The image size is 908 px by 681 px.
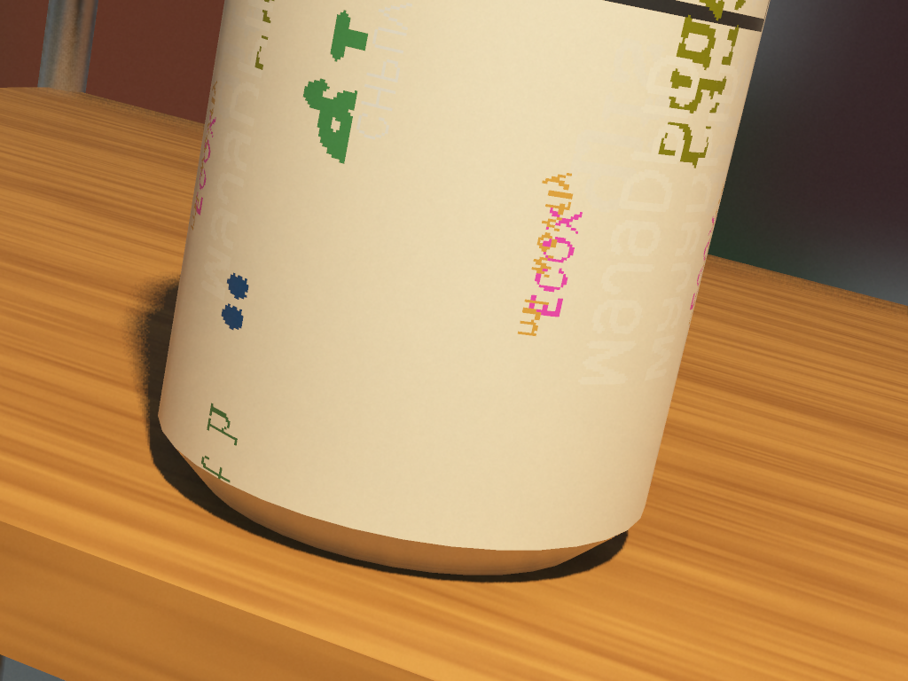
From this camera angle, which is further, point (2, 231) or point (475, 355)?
point (2, 231)

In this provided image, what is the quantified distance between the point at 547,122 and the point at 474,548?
49mm

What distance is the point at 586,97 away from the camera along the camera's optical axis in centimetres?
16.0

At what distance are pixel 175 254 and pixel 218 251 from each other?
0.14 m

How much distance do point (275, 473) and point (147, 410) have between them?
0.05 metres

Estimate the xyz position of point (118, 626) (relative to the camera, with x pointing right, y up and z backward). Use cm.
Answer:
(-3.6, -3.1, -16.4)

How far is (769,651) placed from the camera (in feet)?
0.58

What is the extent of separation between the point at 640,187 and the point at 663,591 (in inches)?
2.06

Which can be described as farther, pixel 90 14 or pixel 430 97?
pixel 90 14

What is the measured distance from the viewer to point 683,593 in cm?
18.8

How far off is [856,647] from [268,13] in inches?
4.00

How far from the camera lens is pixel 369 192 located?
0.532ft

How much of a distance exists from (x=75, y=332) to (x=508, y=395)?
102mm

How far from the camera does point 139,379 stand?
227 millimetres

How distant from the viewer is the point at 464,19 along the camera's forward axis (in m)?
0.16

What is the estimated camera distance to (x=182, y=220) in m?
0.35

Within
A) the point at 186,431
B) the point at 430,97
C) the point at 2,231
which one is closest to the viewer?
the point at 430,97

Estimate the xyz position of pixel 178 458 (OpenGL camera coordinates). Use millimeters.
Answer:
(-36, -15, -198)

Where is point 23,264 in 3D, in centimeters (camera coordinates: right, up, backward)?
(-7.9, 1.4, -27.8)

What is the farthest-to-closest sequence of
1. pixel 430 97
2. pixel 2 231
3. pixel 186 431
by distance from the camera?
pixel 2 231
pixel 186 431
pixel 430 97

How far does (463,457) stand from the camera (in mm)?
168

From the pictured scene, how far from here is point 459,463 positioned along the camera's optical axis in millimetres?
168
